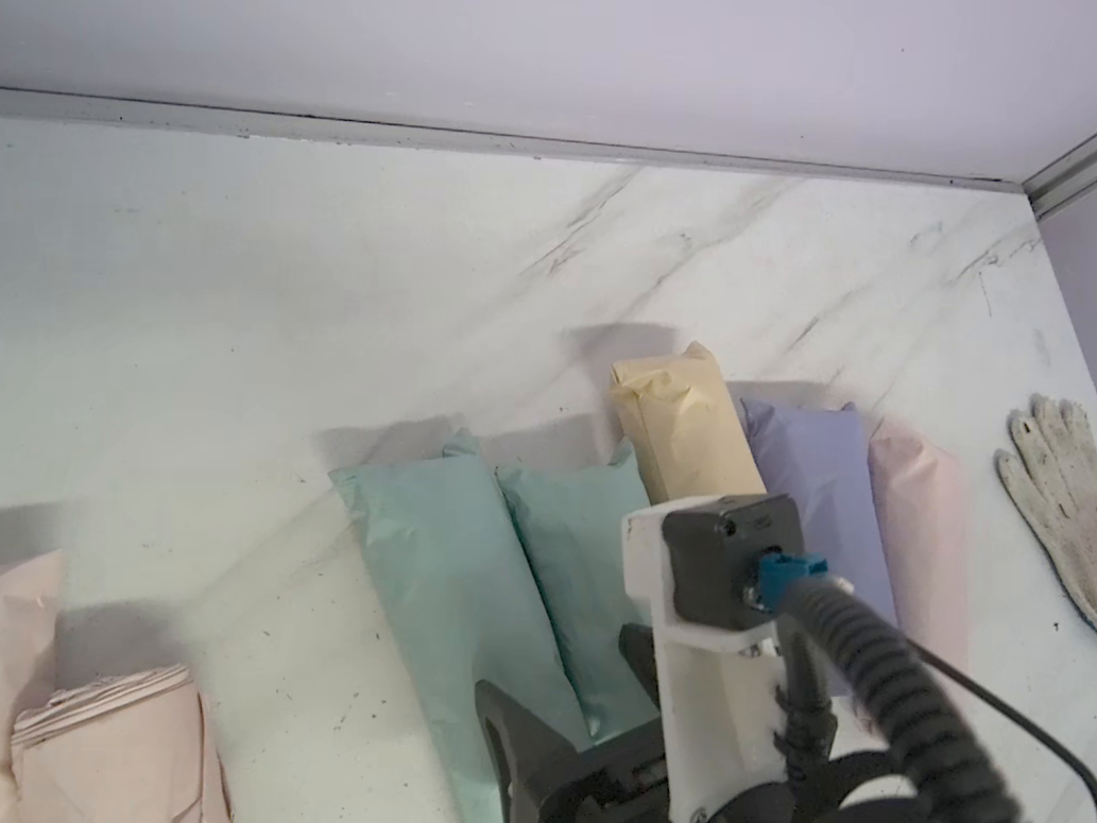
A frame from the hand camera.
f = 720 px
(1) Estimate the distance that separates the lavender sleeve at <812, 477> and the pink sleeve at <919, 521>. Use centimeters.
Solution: 7.4 cm
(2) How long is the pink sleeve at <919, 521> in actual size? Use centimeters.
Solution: 12.8 cm
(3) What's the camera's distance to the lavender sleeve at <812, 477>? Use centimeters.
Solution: 41.6 cm
